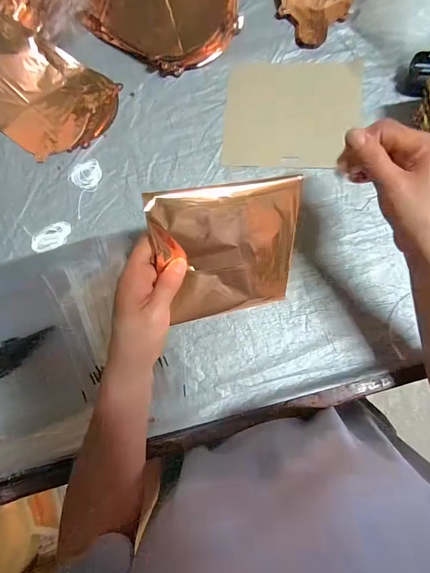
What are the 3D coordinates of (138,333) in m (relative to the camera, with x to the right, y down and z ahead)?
(-0.070, 0.043, 0.292)

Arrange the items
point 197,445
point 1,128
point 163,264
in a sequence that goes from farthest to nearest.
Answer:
point 1,128
point 197,445
point 163,264

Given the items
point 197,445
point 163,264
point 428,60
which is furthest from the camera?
point 428,60

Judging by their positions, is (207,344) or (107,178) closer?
(207,344)

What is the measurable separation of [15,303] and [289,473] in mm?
424

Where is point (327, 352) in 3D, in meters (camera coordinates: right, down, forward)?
(0.145, 0.086, 0.407)

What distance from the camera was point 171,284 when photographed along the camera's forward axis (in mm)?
293

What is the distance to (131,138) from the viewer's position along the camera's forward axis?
47.7 cm

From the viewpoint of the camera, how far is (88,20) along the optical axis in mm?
487

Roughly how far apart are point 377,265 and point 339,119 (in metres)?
0.22

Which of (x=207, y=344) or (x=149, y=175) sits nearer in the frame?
(x=207, y=344)

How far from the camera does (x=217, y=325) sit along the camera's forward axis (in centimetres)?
42.6

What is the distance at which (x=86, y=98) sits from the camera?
0.49m

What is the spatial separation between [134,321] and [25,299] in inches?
10.43

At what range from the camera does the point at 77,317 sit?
1.352 feet

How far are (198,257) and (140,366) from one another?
0.12 metres

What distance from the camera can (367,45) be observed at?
46.7 cm

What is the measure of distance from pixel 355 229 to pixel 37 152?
1.575ft

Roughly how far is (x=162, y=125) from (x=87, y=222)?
0.18 meters

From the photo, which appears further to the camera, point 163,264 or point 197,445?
point 197,445

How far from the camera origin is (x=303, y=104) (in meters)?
0.47

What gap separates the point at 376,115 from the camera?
45.3cm

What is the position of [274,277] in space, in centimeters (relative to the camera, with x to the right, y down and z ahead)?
(6.4, -1.0, 34.1)
